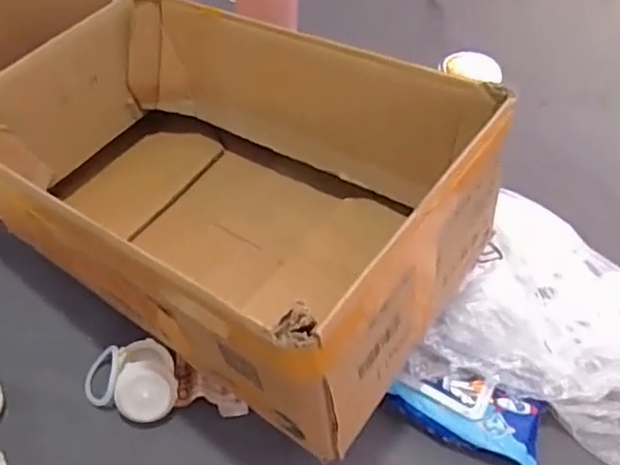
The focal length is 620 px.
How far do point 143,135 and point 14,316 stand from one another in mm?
297

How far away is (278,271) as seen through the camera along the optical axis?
68.6 cm

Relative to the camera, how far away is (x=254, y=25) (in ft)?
2.287

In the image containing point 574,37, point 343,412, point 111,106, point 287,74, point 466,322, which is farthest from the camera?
point 574,37

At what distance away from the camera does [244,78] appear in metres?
0.742

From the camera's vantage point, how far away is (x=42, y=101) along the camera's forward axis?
71.9 centimetres

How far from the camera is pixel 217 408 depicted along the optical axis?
0.621 metres

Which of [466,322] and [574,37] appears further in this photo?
[574,37]

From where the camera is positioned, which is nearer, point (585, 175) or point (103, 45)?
point (103, 45)

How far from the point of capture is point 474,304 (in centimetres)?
63.6

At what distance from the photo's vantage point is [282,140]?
2.445 ft

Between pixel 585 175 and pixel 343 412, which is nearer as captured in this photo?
pixel 343 412

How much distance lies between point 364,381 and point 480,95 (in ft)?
0.907

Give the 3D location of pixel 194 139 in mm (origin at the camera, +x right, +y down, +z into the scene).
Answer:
(-161, -130, 831)

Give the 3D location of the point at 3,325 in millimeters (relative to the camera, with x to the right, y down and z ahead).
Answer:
(-343, 103, 665)

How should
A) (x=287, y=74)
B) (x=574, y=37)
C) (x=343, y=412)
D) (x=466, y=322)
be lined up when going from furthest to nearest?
(x=574, y=37)
(x=287, y=74)
(x=466, y=322)
(x=343, y=412)

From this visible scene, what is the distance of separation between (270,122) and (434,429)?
0.379 m

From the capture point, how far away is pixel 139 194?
0.787 meters

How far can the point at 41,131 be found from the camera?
73.1 cm

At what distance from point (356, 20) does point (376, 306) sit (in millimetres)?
900

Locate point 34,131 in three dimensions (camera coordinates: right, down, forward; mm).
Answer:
(-341, -126, 726)

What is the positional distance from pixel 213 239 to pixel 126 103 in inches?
9.35

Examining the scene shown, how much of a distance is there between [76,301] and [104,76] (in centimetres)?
29.7
